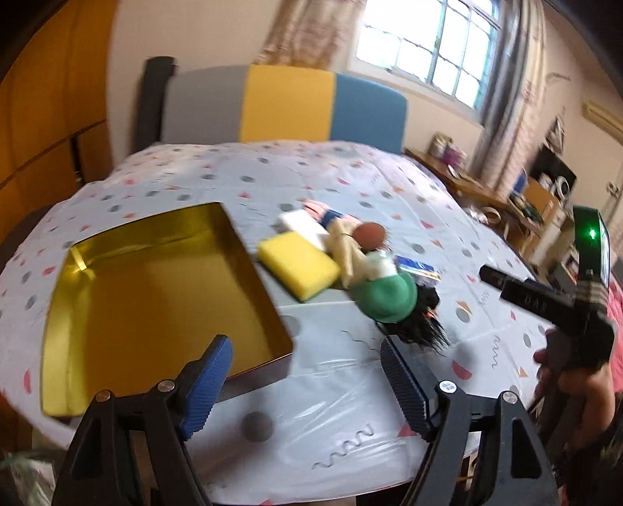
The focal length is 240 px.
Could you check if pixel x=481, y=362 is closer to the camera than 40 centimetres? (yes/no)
Yes
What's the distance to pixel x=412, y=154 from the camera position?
I'd say 116.9 centimetres.
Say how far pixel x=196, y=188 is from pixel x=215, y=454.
Straight line: 51.7 centimetres.
